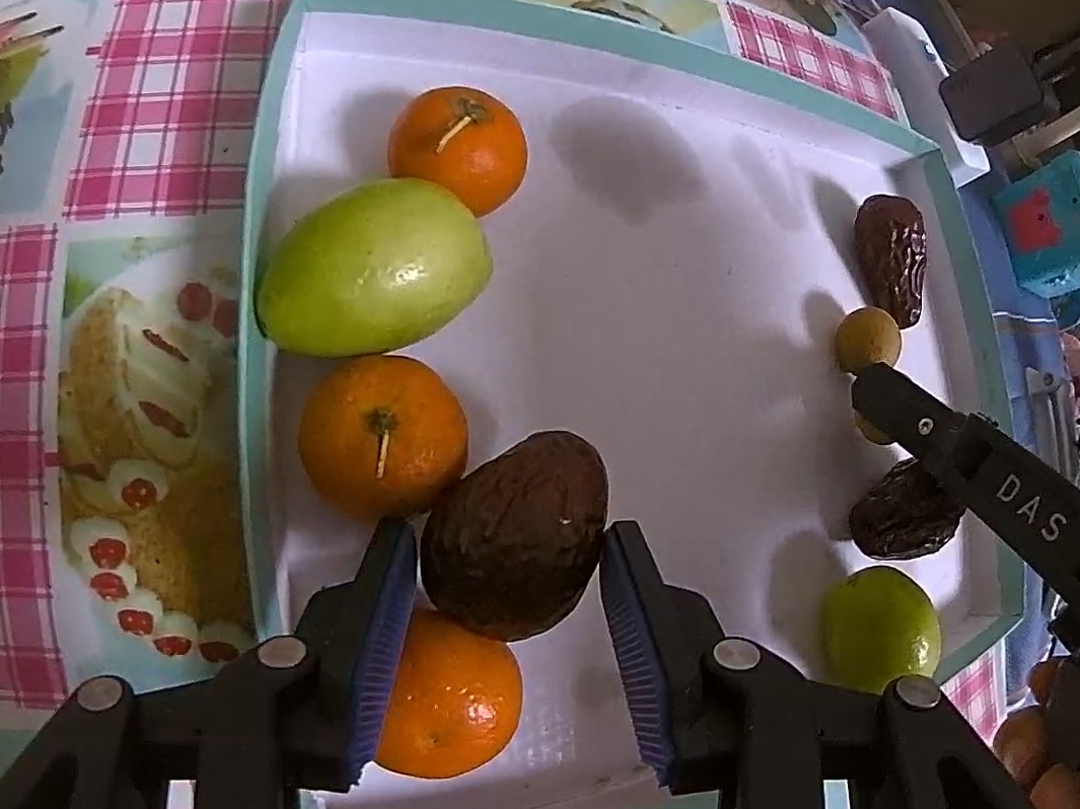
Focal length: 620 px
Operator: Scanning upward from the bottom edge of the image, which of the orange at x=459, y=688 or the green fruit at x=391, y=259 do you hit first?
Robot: the orange
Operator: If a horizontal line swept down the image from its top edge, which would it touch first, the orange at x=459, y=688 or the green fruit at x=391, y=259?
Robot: the green fruit
